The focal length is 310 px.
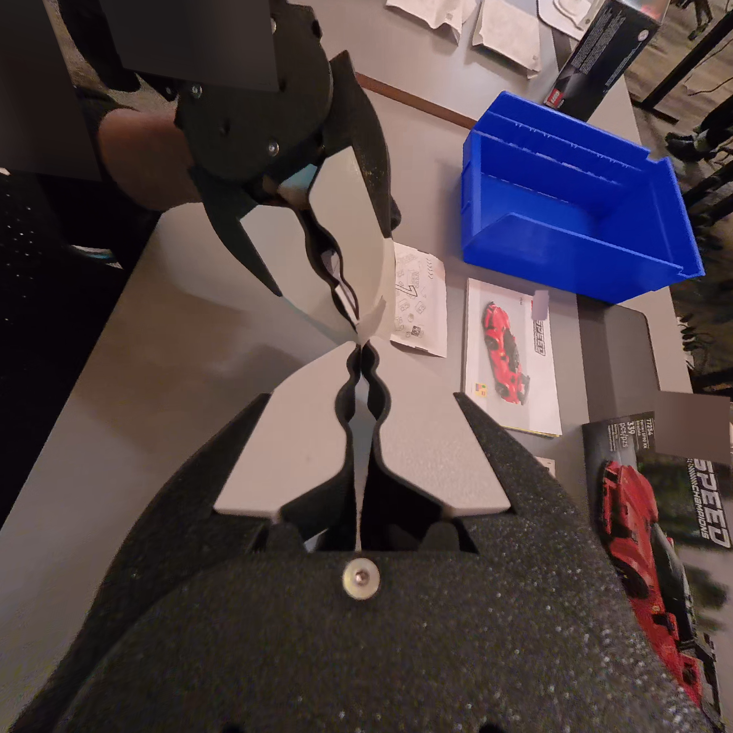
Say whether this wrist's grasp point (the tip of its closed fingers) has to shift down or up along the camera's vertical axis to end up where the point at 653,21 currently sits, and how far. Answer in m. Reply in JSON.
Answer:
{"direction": "up", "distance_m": 0.502}

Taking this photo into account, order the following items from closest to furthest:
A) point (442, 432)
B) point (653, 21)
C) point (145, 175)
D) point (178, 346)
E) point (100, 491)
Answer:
point (442, 432), point (145, 175), point (100, 491), point (178, 346), point (653, 21)

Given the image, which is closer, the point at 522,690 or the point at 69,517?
the point at 522,690

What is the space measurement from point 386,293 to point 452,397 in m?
0.071

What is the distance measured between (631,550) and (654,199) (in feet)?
1.597

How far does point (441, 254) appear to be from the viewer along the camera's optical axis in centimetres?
42.8

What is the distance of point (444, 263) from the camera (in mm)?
424

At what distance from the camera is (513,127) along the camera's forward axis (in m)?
0.438

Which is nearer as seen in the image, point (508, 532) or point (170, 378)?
point (508, 532)

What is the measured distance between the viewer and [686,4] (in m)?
3.153

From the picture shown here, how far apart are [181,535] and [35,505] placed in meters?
0.301

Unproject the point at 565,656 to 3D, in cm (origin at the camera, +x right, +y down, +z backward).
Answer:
(2.7, 3.9, -4.2)

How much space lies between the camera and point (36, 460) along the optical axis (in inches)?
9.98

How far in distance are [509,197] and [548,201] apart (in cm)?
7.8

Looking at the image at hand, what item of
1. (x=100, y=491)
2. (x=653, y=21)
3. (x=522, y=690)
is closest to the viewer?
(x=522, y=690)

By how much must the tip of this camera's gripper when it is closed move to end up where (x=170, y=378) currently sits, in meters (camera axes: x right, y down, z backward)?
(-0.187, 0.021, -0.152)

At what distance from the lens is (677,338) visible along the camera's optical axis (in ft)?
1.617

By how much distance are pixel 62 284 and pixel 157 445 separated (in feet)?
0.566

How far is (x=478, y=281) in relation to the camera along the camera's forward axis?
0.421 metres

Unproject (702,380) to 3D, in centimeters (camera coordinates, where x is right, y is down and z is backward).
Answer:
(135.0, 5.4, -123.6)

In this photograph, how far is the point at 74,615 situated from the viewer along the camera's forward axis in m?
0.229

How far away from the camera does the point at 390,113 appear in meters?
0.493

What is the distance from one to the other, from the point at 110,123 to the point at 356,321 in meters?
0.259

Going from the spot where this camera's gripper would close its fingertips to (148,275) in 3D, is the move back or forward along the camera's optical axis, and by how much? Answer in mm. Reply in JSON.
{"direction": "forward", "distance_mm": 177}

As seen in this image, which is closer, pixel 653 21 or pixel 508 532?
pixel 508 532

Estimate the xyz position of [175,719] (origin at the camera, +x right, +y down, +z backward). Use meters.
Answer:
(-0.023, 0.043, -0.037)

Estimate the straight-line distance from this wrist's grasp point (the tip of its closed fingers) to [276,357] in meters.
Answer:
0.206
